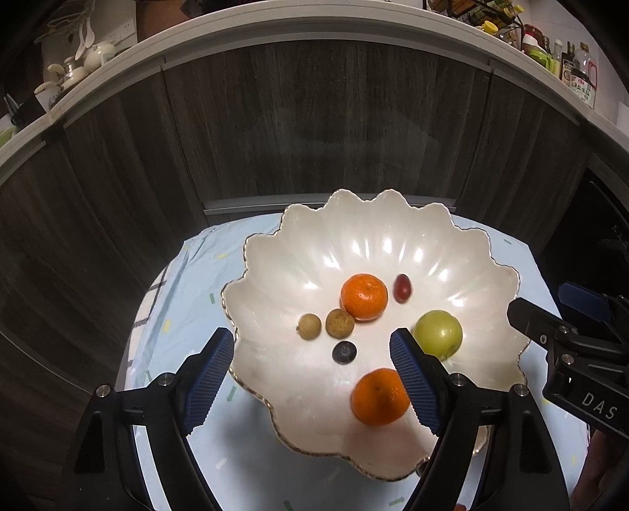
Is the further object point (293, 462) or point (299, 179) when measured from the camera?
point (299, 179)

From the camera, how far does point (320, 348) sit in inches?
8.60

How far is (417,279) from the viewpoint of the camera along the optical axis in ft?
0.865

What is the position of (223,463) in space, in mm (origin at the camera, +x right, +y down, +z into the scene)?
(-75, 168, 146)

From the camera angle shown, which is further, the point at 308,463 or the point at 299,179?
the point at 299,179

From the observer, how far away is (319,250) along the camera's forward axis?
0.269m

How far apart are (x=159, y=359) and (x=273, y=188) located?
0.377m

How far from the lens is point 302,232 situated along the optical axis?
26.1cm

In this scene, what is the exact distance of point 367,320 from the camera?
0.235 m

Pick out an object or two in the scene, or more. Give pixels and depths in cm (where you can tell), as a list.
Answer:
- green fruit (438, 334): 17.5 cm
- pale countertop (274, 28)
- white scalloped bowl (298, 232): 25.9 cm
- red grape (402, 287): 24.0 cm
- blueberry (344, 352): 20.3 cm

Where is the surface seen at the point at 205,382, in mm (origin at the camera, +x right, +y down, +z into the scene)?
(-40, 43, 77)

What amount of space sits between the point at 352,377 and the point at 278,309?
0.311ft

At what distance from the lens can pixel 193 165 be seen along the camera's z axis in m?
0.417

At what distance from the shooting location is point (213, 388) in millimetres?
84

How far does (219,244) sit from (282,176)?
0.684ft

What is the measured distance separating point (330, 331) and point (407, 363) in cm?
12.9

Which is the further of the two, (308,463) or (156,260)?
(156,260)

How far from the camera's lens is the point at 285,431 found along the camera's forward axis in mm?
122
